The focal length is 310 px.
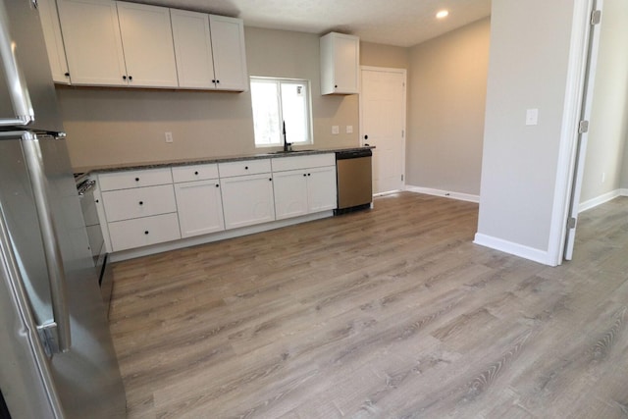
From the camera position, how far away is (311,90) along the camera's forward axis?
4289mm

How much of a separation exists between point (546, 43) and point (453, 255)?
5.82 ft

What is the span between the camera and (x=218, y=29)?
10.7ft

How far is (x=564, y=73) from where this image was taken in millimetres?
2223

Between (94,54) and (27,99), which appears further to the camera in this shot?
(94,54)

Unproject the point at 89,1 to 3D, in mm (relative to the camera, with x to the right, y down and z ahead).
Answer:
(-1956, -1815, 2676)

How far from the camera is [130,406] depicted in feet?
4.38

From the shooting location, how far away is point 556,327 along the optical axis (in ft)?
5.66

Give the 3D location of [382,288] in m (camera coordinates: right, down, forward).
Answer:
(0.50, 0.57, 2.23)

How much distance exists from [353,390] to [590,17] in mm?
2872

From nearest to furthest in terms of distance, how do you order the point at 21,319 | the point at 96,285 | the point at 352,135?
the point at 21,319
the point at 96,285
the point at 352,135

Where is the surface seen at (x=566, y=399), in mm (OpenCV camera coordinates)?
(1052, 792, 1276)

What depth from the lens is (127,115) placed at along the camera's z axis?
3229 millimetres

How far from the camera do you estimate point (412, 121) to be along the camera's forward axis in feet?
17.6

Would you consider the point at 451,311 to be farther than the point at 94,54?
No

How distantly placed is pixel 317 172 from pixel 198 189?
1.46m

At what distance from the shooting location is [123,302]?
87.1 inches

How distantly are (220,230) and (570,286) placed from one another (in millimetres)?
3100

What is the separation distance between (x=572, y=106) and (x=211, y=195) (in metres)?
3.21

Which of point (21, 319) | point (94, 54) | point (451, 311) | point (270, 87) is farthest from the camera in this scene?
point (270, 87)

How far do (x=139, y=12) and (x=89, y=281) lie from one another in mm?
2948

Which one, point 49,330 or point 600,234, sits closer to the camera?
point 49,330

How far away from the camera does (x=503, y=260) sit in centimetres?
260
